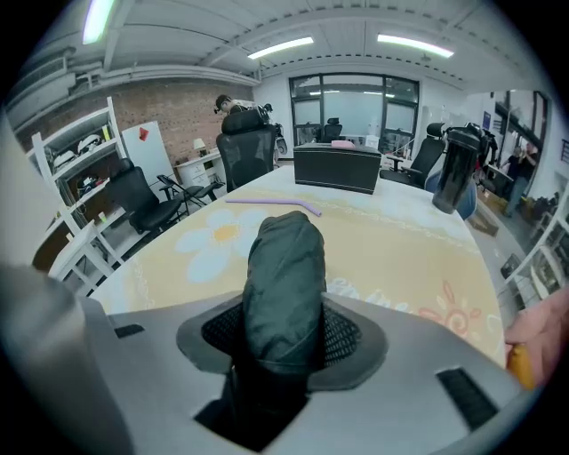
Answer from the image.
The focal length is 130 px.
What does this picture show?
A wide-angle view from a gripper holding something wrapped in dark green fabric over a table with a flower-patterned cloth, in an office-like room with black chairs and shelves.
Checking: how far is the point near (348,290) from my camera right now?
13.2 centimetres
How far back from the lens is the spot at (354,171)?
28.6 centimetres
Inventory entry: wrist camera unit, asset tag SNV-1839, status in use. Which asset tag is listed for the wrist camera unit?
The asset tag listed is SNV-1839.
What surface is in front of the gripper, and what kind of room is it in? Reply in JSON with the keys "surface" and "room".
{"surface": "table with a yellow and white floral cloth", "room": "office or workshop"}
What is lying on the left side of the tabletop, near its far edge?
A thin purple stick, bent at one end
